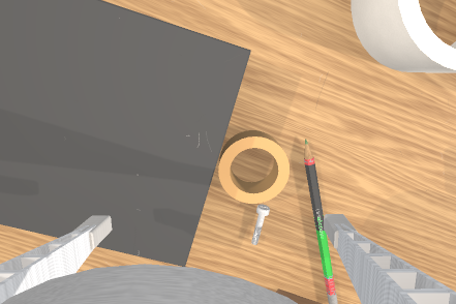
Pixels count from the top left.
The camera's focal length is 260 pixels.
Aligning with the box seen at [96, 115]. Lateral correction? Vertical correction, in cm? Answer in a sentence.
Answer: Pointing the fingers straight at the box seen at [96, 115] calls for a shift of 6.6 cm to the left and 5.1 cm up.
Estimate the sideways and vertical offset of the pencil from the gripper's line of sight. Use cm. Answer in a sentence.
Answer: You point straight at the pencil after moving 7.0 cm to the right and 3.7 cm down.
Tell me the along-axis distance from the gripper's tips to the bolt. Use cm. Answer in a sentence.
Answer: The fingertips would draw level with the bolt after a forward move of 6.2 cm.
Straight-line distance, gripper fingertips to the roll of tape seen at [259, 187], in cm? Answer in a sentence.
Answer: Right now, the roll of tape seen at [259, 187] is 6.1 cm from the gripper tips.
